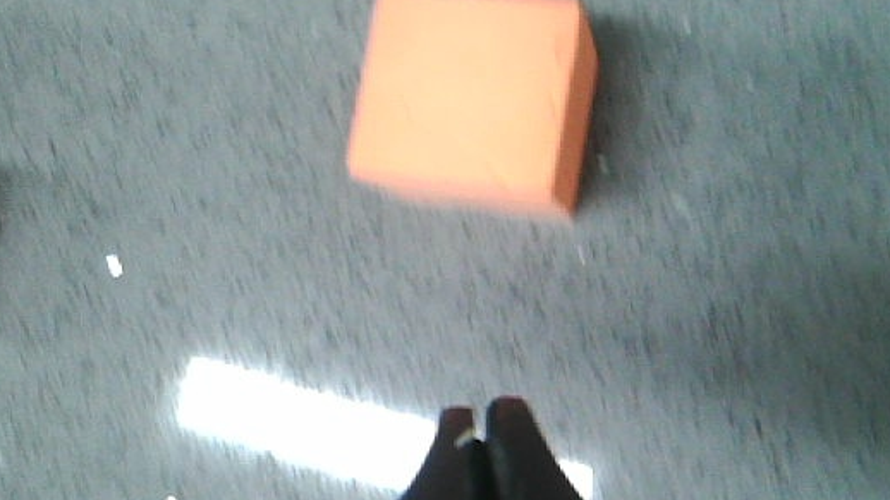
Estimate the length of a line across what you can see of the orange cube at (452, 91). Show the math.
True span ~ 7.6 cm
Endpoints: (360, 79), (591, 111)
Span in pixels = sqrt((591 - 360)**2 + (111 - 79)**2) = 233 px
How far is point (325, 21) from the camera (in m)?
0.309
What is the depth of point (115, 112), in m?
0.323
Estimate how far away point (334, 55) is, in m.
0.307
